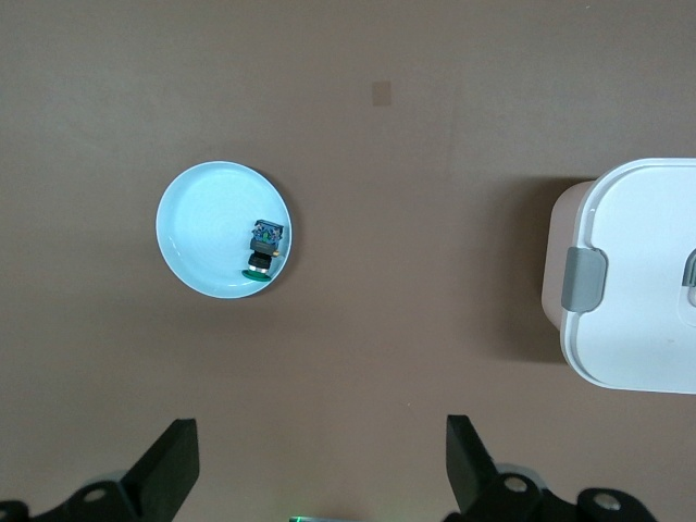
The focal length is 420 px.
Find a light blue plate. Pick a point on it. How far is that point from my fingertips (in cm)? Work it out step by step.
Where the fingertips would meet: at (324, 425), depth ≈ 16.4 cm
Light blue plate: at (211, 207), depth ≈ 57.3 cm
Ahead = object depth - fingertip depth = 57.3 - 16.4 = 40.9 cm
Right of the fingertips ≈ -18.0 cm
Down from the fingertips ≈ -14.2 cm
Straight-line distance = √(ahead² + right² + down²) = √(40.9² + (-18.0)² + (-14.2)²) = 46.9 cm
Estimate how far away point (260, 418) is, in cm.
63.7
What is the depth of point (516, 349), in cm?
59.3
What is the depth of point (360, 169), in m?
0.555
